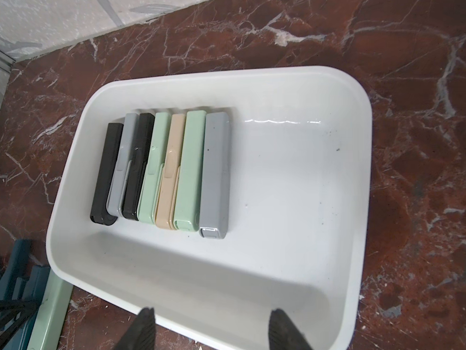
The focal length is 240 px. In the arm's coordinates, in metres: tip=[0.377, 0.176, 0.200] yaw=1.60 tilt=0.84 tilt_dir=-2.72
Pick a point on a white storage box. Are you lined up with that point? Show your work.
White storage box: pixel (286, 261)
Going straight down, the gripper lands at: (278, 282)
Offset right in the picture ≈ 0.011 m
Offset up in the picture ≈ 0.021 m
Picture right, in the arm's axes = (cos(yaw), sin(yaw)) = (cos(1.60), sin(1.60)) = (-0.029, 1.000)
Picture up, in the arm's axes = (-sin(yaw), cos(yaw)) = (-1.000, -0.029)
Move = offset right · picture right + offset up · picture up = 0.011 · (-0.029, 1.000) + 0.021 · (-1.000, -0.029) = (-0.021, 0.010) m
New position = tip + move = (0.377, 0.176) + (-0.021, 0.010) = (0.356, 0.186) m
Length of the move = √((-0.021)² + 0.010²) = 0.023 m
Lined up (within 0.02 m)? 0.023 ≥ 0.02, so no
